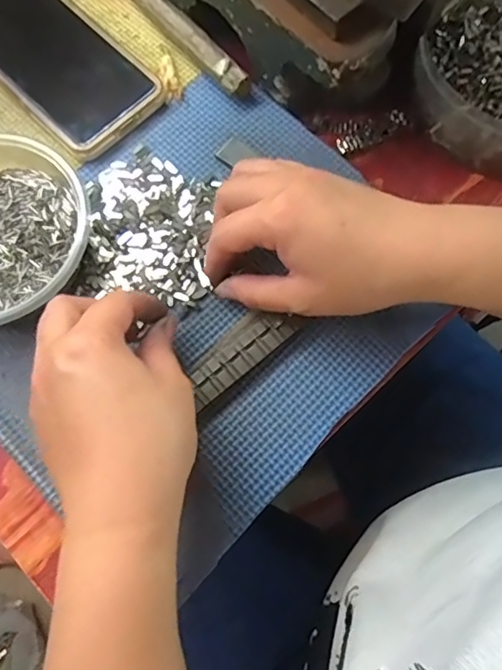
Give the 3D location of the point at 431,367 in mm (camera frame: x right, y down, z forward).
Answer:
(143, 26, 435)

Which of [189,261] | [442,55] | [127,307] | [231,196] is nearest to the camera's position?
[127,307]

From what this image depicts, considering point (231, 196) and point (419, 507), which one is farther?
point (419, 507)

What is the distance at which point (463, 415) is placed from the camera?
0.43 meters

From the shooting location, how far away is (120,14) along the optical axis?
40.4 cm

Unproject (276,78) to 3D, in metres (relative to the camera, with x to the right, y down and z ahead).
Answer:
(0.017, -0.166, 0.362)

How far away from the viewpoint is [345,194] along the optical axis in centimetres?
27.4

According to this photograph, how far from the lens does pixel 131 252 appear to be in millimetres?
338

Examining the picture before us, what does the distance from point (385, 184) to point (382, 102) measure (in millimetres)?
58

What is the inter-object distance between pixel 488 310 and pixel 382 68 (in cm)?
18.8

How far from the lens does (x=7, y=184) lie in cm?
33.3

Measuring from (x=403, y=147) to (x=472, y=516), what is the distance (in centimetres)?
25.1

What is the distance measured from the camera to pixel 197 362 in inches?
12.66

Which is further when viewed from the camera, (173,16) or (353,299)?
(173,16)

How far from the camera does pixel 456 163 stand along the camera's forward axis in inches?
14.70

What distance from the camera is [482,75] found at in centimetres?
36.4

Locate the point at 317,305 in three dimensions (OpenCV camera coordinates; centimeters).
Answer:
(3.5, -1.5, 28.9)

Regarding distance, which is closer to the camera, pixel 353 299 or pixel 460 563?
pixel 353 299

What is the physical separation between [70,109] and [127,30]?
84 mm

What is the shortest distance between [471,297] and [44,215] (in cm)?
24.0

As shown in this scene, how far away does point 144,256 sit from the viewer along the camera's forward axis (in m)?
0.34

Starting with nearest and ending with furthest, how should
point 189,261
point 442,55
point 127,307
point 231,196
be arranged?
point 127,307
point 231,196
point 189,261
point 442,55

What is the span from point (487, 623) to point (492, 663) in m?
0.02
